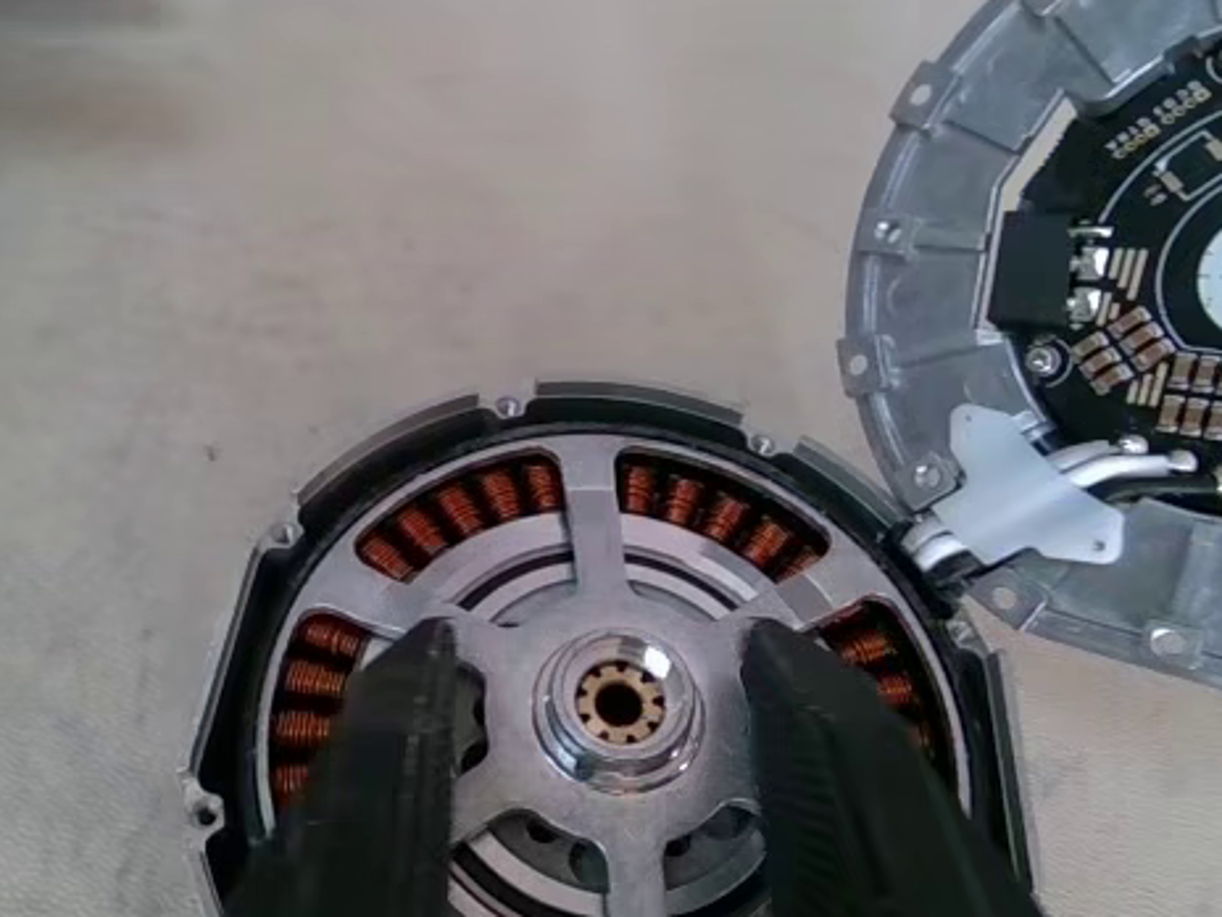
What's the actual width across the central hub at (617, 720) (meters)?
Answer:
The estimated width of the central hub at (617, 720) is 0.015m.
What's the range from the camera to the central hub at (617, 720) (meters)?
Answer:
The camera's distance to the central hub at (617, 720) comes out to 0.100m.
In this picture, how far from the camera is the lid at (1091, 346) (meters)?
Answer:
The z-distance from the camera to the lid at (1091, 346) is 0.107m.
